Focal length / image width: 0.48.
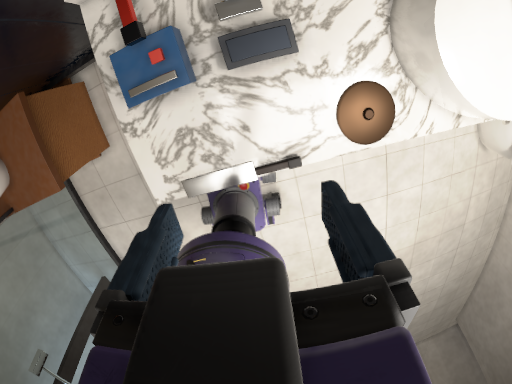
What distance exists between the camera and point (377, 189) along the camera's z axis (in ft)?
4.916

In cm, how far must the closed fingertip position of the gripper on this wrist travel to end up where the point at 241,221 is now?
71.1

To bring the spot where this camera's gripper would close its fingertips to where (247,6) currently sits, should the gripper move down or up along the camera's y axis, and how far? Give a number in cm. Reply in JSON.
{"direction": "up", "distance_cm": 33.5}

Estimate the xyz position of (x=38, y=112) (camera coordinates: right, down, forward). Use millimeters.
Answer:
(-970, -355, 765)

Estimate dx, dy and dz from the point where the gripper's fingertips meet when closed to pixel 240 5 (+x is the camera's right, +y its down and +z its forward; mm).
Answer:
(-22, -337, 189)

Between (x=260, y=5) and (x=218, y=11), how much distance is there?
0.074 m

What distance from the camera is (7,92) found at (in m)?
0.687

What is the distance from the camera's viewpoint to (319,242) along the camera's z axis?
5.572 feet

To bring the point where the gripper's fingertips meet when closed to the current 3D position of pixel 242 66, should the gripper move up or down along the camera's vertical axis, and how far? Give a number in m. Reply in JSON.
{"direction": "up", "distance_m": 0.265}

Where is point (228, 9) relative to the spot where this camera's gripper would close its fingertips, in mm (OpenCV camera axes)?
(-43, -331, 192)

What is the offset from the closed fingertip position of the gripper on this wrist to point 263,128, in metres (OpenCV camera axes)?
(0.021, -0.149, 0.363)

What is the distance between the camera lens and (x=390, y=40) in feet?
1.372

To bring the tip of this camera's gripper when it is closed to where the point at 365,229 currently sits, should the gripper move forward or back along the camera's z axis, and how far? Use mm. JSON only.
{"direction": "back", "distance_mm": 55}

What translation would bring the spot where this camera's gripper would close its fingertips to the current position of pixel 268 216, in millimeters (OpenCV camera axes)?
(65, 104, 1016)

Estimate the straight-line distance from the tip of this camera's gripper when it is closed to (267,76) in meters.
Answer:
0.396

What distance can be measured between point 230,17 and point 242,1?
37 mm

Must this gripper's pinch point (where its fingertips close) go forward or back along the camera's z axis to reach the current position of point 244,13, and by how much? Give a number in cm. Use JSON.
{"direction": "forward", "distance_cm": 19.9}

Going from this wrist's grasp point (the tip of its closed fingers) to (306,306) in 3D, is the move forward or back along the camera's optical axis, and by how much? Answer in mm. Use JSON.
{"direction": "back", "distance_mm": 93}

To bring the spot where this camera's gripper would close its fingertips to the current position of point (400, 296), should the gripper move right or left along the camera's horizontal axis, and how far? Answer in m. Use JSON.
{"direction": "right", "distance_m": 0.054}

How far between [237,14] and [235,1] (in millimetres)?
26
